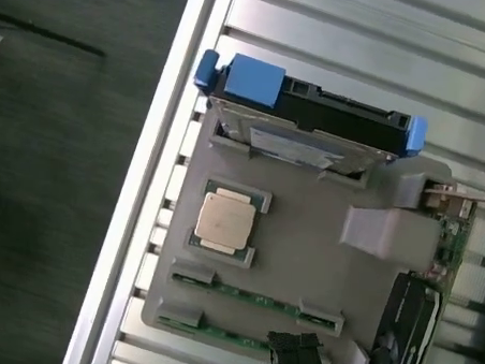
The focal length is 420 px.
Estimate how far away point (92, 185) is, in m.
1.19
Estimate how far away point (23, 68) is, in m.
1.21
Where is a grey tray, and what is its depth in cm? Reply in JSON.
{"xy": [307, 241], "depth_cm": 35.7}
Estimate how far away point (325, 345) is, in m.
0.35
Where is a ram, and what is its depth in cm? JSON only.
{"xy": [247, 297], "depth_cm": 34.0}
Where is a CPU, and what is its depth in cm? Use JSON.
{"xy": [222, 219], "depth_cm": 34.3}
